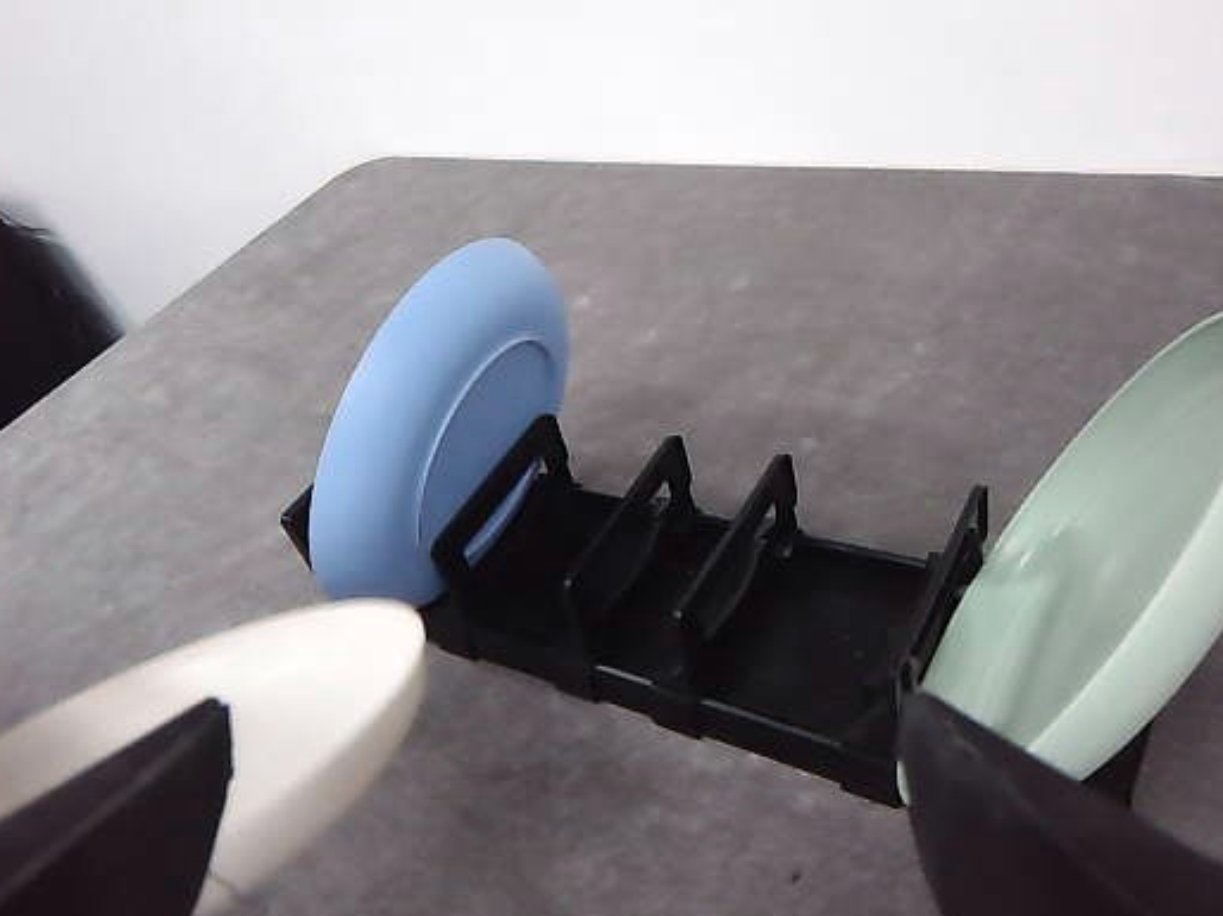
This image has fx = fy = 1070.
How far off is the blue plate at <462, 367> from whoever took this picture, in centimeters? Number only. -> 46.6
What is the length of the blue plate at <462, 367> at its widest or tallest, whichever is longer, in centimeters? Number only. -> 18.3
